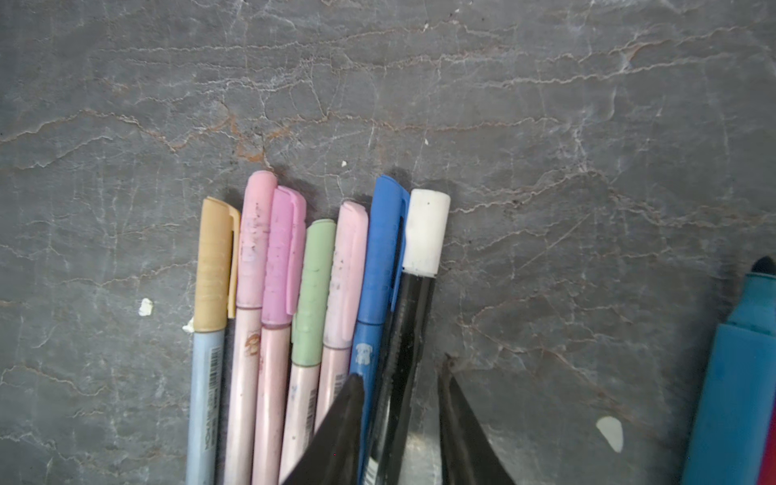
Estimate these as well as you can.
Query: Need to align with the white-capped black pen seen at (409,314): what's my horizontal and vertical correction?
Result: 5 mm to the right and 13 mm up
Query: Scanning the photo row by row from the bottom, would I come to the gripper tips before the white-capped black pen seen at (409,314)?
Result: yes
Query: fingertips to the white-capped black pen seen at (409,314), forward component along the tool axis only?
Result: 22 mm
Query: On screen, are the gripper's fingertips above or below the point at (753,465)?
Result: above
